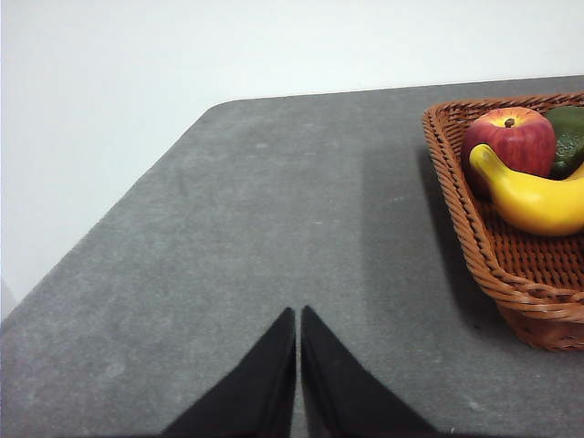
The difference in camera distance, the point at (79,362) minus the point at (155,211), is -15.8 cm.
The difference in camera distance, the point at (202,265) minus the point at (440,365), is 10.2 cm.
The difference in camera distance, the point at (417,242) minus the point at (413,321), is 6.8 cm.
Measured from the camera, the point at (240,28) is 67.4 cm away.
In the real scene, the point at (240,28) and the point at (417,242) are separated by 50.8 cm, point to point.
